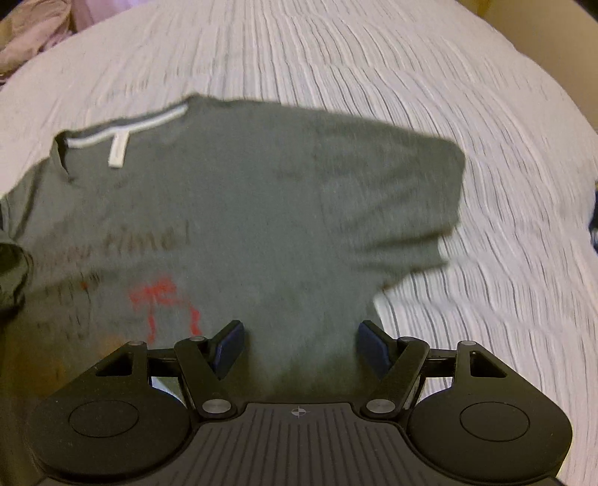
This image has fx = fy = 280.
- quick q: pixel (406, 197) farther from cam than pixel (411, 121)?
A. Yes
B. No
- B
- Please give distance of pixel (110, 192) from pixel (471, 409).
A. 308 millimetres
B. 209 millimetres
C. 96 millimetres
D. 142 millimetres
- A
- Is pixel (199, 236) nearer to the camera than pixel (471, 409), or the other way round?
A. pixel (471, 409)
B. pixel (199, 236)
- A
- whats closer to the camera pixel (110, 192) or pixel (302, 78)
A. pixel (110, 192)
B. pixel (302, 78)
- A
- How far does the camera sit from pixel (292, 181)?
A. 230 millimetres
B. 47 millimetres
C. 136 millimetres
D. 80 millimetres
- A
